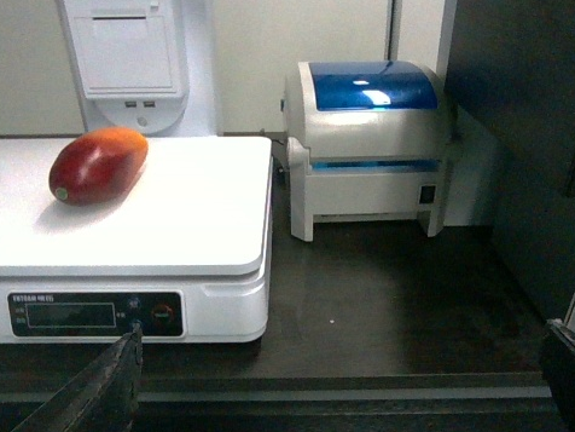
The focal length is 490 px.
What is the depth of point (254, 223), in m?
0.407
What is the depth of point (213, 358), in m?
0.391
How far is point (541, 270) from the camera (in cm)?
43.0
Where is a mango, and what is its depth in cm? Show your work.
Location: (97, 165)
Edge pixels: (49, 173), (145, 159)
Size in the image = sqrt((145 - 49)^2 + (173 - 159)^2) = 97 px
Real size ≈ 8.7 cm
Depth = focal length * real size / size in the image = 490 * 8.7 / 97 = 43.9 cm
